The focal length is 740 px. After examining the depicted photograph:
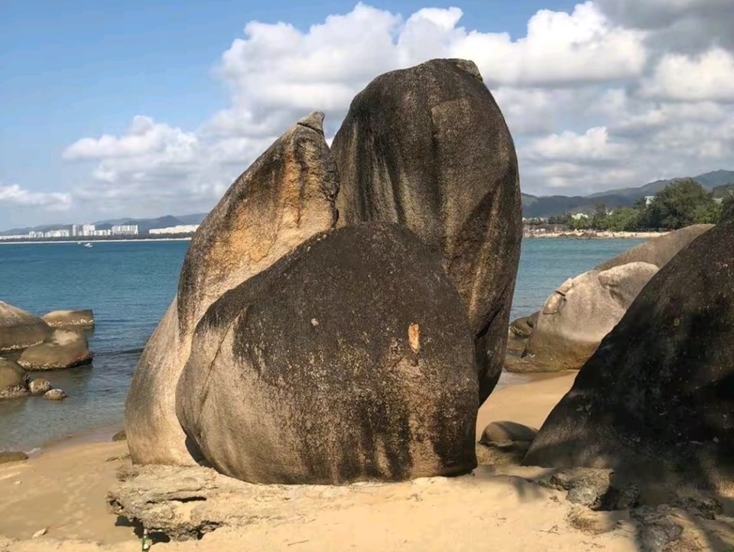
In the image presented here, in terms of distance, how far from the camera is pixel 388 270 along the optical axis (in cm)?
616

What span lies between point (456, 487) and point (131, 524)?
3268 mm

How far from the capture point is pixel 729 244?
20.2 feet

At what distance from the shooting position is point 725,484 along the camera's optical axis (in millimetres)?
5652

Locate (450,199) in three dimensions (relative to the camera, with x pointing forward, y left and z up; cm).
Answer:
(714, -81, 74)

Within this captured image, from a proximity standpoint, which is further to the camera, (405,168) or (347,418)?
(405,168)

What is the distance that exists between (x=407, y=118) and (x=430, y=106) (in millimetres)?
256

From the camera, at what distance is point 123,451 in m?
10.7

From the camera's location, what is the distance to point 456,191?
7.12m

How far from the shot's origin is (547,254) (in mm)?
78312

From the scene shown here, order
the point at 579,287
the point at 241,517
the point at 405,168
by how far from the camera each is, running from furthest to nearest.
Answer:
the point at 579,287
the point at 405,168
the point at 241,517

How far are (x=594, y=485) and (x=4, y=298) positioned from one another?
47773mm

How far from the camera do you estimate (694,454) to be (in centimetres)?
584

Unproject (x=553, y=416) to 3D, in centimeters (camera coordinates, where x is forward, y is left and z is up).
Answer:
(694, -175, -131)

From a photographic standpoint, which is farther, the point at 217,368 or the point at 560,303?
the point at 560,303

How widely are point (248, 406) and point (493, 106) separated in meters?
3.78

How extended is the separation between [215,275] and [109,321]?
2673 centimetres

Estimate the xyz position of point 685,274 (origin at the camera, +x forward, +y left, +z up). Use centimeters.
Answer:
(637, -274, 2)

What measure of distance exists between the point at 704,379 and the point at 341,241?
315 cm

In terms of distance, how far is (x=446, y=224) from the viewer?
23.5ft

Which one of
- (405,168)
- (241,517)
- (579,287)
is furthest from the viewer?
(579,287)

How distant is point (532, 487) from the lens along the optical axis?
5.82 m
